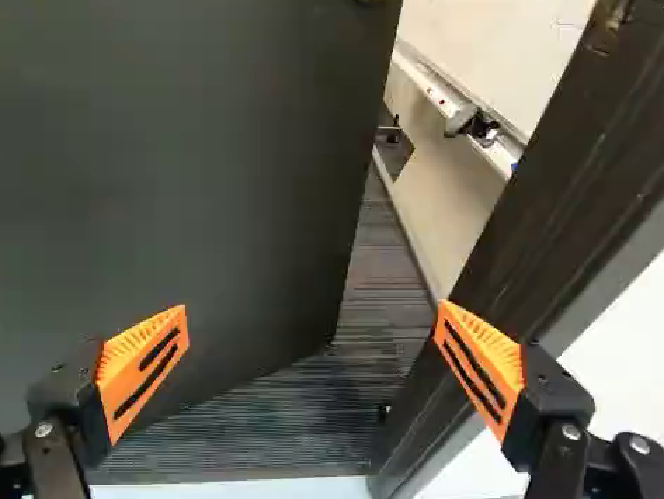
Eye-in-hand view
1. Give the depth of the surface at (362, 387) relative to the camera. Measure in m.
1.066 meters or so.
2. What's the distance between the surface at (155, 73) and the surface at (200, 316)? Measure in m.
My estimate is 0.504 meters.
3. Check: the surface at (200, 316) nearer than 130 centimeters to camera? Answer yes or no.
yes
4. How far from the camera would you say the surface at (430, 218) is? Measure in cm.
149.8 centimeters, roughly.
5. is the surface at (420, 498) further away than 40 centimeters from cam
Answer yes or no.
yes
